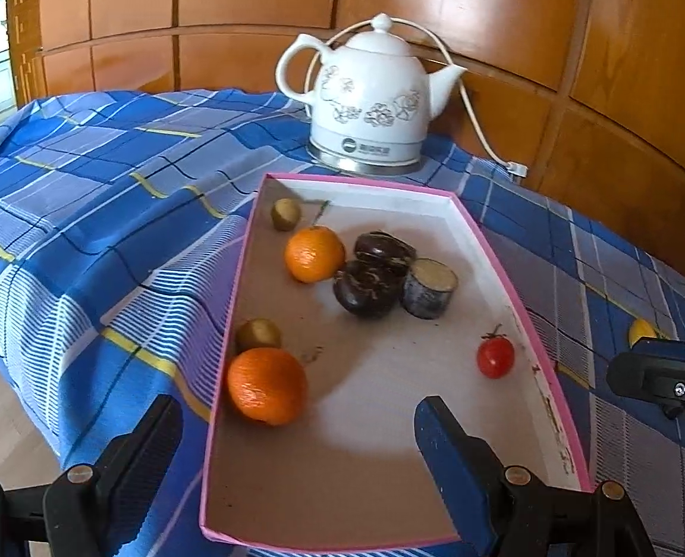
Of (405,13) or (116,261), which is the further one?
(405,13)

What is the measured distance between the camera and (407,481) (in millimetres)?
159

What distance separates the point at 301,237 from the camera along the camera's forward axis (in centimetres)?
24.3

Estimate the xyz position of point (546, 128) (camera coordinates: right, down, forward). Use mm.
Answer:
(326, -236, 475)

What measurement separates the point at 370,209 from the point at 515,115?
34.0cm

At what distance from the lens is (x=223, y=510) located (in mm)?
130

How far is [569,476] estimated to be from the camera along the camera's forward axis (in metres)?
0.149

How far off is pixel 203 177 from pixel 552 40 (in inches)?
20.67

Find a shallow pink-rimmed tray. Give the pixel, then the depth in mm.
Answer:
[527,326], 221 mm

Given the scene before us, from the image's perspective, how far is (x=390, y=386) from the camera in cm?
20.2

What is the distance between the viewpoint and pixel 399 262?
0.247 m

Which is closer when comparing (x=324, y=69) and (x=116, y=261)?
(x=116, y=261)

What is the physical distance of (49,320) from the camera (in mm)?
189

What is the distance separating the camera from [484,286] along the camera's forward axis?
277 mm

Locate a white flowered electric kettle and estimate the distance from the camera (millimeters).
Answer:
(369, 100), 373 millimeters

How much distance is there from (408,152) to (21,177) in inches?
21.28

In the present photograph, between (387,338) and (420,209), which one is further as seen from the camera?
(420,209)

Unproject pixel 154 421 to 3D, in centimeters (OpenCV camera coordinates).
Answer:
(-5.1, 3.9, 8.5)

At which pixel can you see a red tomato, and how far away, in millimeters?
[495, 357], 203 millimeters

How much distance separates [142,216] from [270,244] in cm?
11.1
